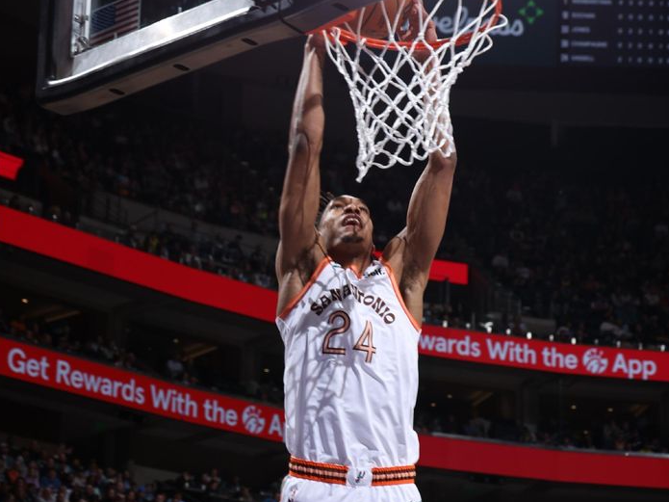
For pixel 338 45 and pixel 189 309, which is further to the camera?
pixel 189 309

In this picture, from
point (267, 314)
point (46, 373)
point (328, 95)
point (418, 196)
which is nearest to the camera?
point (418, 196)

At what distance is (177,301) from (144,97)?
23.3 ft

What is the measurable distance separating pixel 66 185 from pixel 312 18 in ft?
57.0

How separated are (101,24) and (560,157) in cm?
2657

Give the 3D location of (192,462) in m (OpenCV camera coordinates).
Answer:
(-2.88, 4.26, 24.03)

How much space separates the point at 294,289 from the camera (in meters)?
4.64

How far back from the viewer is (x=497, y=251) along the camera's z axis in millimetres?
27986

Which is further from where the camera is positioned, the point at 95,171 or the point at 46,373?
the point at 95,171

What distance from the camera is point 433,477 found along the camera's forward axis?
24.6 m

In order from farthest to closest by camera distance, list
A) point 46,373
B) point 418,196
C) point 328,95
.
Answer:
point 328,95 → point 46,373 → point 418,196

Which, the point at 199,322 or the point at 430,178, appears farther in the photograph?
the point at 199,322

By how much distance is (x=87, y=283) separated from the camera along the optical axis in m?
21.6

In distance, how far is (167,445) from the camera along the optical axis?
77.4 ft

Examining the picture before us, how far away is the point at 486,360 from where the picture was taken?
77.0 ft

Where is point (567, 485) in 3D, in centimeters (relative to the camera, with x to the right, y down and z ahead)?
(476, 478, 2425)

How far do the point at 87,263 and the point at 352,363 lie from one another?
1595 cm

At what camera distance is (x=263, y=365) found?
25.5 metres

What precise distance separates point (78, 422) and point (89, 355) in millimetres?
2632

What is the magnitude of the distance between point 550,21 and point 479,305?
6726 mm

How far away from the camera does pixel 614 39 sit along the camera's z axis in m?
26.4

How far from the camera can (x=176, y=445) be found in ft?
77.8

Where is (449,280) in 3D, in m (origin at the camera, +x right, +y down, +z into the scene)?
(2.45, 0.64, 25.44)
